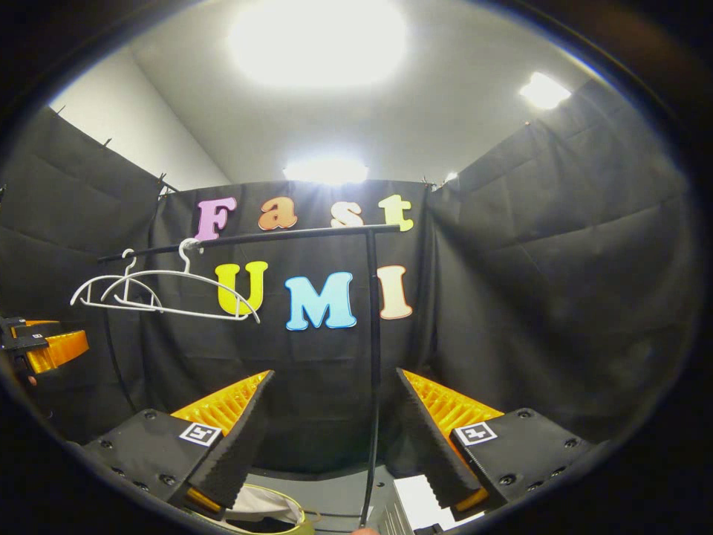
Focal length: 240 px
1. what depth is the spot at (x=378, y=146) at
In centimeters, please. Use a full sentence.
In camera coordinates, the spot at (x=378, y=146) has a depth of 249.5 centimeters.
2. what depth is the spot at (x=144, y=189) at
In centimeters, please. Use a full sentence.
In camera coordinates, the spot at (x=144, y=189) has a depth of 99.0 centimeters.
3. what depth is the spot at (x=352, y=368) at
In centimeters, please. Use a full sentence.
In camera coordinates, the spot at (x=352, y=368) has a depth of 101.8 centimeters.
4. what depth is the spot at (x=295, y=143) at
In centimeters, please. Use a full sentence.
In camera coordinates, the spot at (x=295, y=143) has a depth of 238.7 centimeters.
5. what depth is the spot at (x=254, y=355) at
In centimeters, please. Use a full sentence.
In camera coordinates, the spot at (x=254, y=355) has a depth of 96.6 centimeters.
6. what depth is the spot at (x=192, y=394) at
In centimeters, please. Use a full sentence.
In camera coordinates, the spot at (x=192, y=394) has a depth of 80.2 centimeters.
